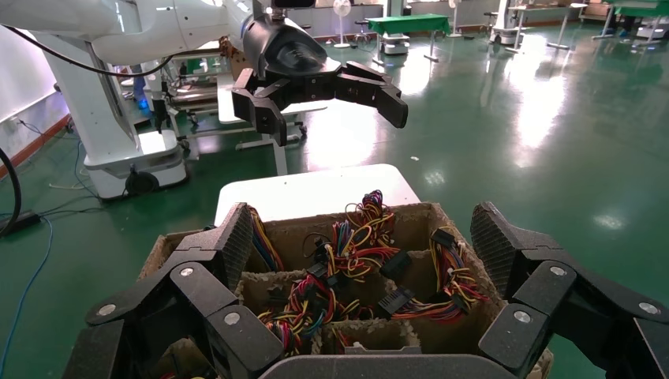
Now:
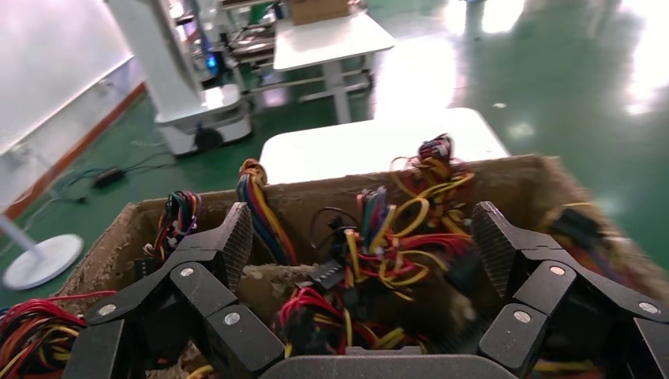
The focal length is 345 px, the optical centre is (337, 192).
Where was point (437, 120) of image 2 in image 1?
[366, 176]
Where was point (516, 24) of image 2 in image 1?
[425, 89]
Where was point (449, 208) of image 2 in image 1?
[381, 233]
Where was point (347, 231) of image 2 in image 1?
[326, 246]
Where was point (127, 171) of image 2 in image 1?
[43, 216]
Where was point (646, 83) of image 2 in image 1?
[523, 144]
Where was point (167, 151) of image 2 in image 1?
[93, 194]
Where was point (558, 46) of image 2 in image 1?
[458, 111]
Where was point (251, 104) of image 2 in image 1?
[185, 149]
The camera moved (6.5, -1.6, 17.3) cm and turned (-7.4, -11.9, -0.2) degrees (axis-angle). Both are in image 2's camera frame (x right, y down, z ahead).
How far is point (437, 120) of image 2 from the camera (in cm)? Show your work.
In image 1: (366, 176)
Lens distortion: small
With the camera's turn undone = (366, 176) rotated by (7.4, 11.9, 0.2) degrees = (442, 129)
Disparity in y = 129 − 120 = 9 px, too small to triangulate
Depth ≈ 91.5 cm
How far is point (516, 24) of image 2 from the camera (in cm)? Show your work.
In image 1: (425, 89)
Lens distortion: small
With the camera's turn undone = (425, 89) rotated by (7.4, 11.9, 0.2) degrees = (514, 28)
Disparity in y = 28 − 24 = 4 px, too small to triangulate
Depth ≈ 354.1 cm
